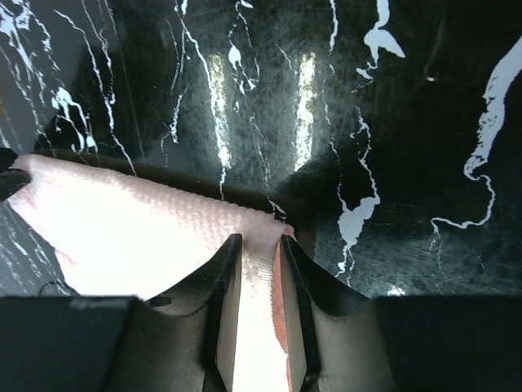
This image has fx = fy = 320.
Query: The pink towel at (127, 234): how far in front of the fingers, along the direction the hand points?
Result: Counting only the direction the gripper points, the pink towel is ahead of the jaw tips by 3.9 centimeters.
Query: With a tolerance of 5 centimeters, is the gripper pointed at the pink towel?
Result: No
